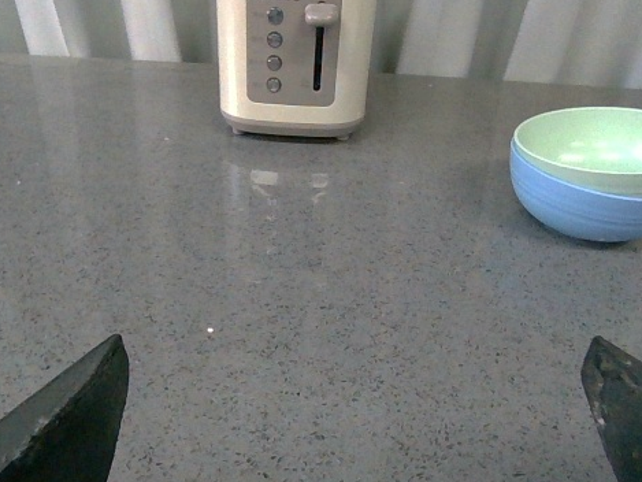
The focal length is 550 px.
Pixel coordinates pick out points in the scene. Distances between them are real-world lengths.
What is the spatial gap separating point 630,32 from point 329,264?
2.188ft

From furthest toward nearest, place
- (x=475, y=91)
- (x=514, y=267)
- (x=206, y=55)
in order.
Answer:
(x=206, y=55) → (x=475, y=91) → (x=514, y=267)

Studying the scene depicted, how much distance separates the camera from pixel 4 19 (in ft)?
2.58

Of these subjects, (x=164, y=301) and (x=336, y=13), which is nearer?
(x=164, y=301)

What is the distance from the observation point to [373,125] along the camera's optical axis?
616 millimetres

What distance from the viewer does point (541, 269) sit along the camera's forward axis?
15.32 inches

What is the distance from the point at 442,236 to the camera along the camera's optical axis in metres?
0.42

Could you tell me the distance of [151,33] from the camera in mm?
767

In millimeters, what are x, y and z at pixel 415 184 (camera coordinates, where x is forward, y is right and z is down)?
(491, 84, -51)

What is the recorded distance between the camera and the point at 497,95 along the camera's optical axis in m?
0.74

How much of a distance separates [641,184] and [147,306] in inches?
12.80

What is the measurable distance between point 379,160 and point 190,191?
185 millimetres

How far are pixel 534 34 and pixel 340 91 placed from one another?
1.316 ft

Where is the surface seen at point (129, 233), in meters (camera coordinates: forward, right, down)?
(0.398, -0.141, -0.006)

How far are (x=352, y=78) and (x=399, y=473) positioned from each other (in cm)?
37.0

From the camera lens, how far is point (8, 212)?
0.41m

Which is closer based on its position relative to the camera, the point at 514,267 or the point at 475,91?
the point at 514,267

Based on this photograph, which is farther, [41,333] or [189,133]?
[189,133]

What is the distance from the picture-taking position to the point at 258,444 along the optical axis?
252 millimetres

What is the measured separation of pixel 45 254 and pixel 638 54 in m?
0.81

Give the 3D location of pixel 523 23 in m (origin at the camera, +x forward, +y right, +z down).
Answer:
(0.759, 0.279, -0.299)

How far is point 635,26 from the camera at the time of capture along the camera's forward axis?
0.78 metres

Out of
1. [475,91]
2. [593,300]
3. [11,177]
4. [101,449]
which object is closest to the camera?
[101,449]
